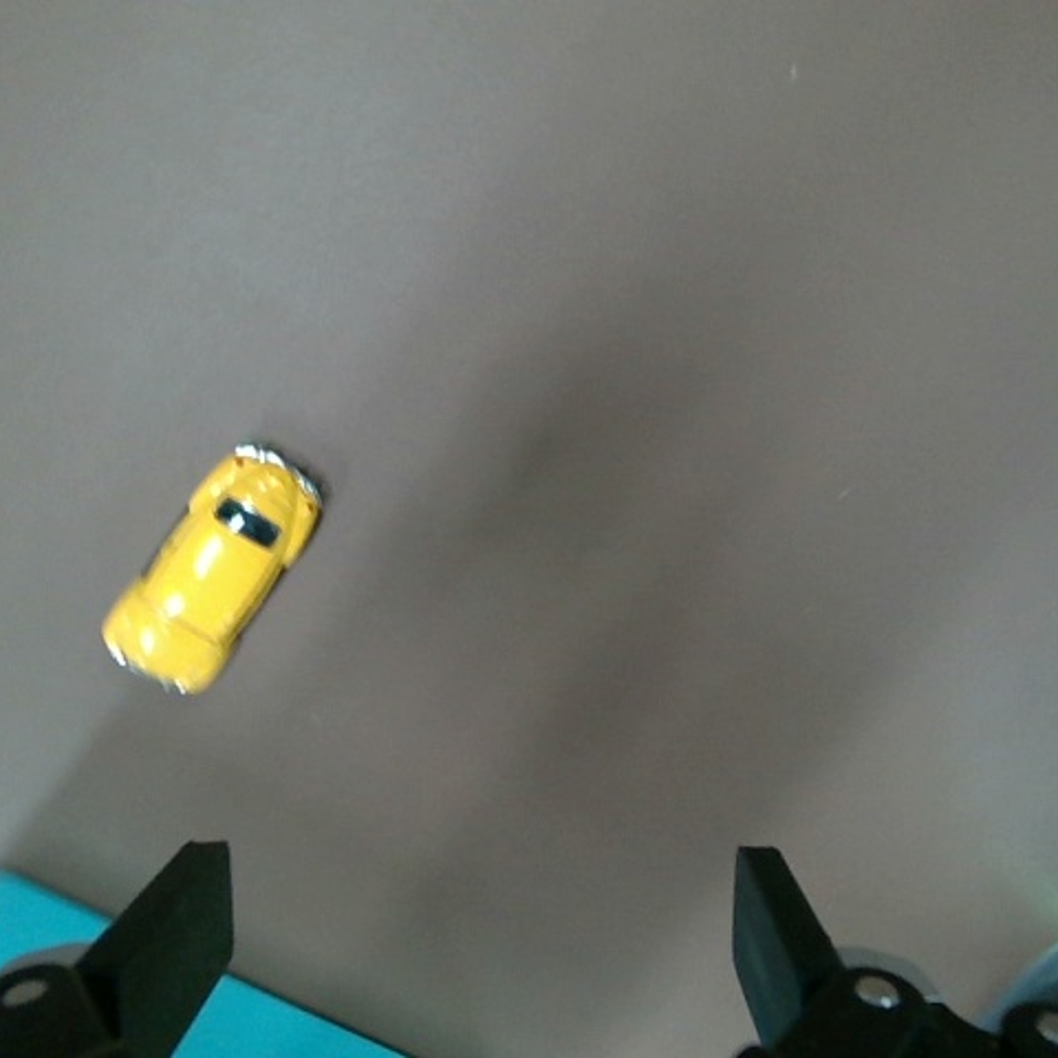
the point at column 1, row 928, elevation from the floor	3.2 cm
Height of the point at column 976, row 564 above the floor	0.0 cm
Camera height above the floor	36.1 cm
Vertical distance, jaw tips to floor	22.4 cm
